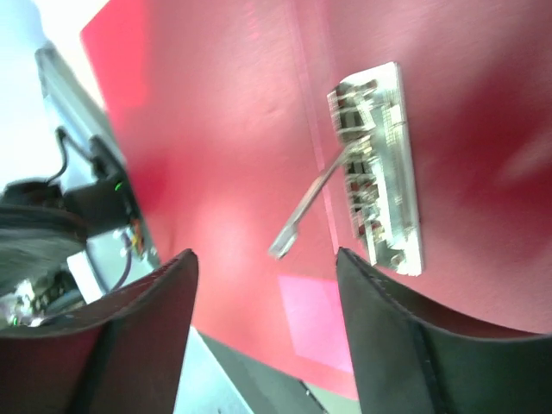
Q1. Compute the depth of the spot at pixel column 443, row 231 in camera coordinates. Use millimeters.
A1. around 153mm

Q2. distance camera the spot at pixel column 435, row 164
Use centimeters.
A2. around 14.5cm

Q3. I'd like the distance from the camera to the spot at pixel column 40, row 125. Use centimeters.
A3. around 60.7cm

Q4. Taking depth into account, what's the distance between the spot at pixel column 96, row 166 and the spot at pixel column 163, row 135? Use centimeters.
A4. around 20.4cm

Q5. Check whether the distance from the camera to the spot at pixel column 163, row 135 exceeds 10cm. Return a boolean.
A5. true

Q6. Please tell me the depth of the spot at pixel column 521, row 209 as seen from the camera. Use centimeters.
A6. around 12.8cm

